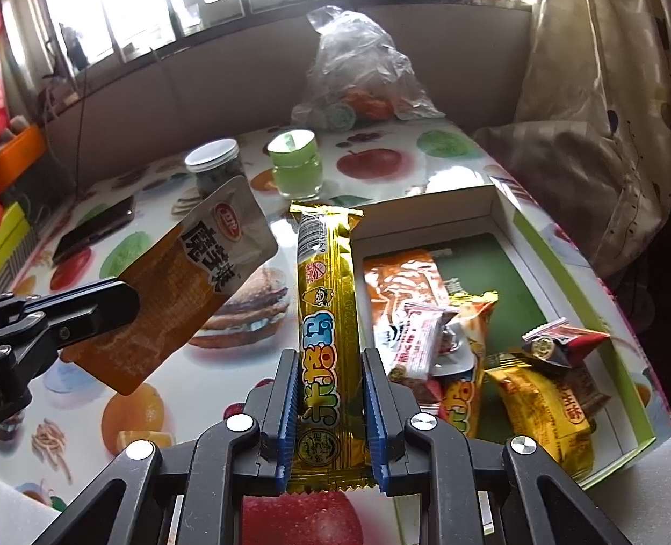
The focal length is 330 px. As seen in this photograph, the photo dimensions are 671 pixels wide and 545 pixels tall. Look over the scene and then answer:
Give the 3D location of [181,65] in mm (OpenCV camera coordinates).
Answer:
(-292, -398, 491)

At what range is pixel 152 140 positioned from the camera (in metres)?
0.57

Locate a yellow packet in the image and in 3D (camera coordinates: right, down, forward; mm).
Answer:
(543, 407), at (100, 65, 126)

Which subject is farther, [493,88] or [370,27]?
[493,88]

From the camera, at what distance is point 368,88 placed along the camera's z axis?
434mm

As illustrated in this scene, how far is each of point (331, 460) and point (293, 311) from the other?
161 millimetres

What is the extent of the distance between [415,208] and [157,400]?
0.26 metres

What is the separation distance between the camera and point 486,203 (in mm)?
275

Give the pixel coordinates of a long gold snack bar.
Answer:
(327, 304)

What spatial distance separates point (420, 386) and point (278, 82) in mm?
587

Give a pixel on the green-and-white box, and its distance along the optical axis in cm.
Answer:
[558, 276], 19.5 cm

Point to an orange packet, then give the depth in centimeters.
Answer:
[402,278], 23.5 centimeters

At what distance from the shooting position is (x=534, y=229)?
0.22 meters

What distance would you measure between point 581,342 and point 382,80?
40.9 centimetres

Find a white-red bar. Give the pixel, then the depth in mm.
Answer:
(416, 342), 162 mm

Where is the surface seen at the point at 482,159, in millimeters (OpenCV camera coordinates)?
(184, -141, 366)

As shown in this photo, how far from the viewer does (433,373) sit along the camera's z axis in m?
0.17

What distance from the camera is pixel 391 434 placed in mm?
74

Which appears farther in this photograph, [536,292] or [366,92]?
[366,92]

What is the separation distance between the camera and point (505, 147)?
0.55 m

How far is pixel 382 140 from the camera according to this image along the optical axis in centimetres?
44.2

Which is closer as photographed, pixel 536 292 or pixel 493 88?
pixel 536 292
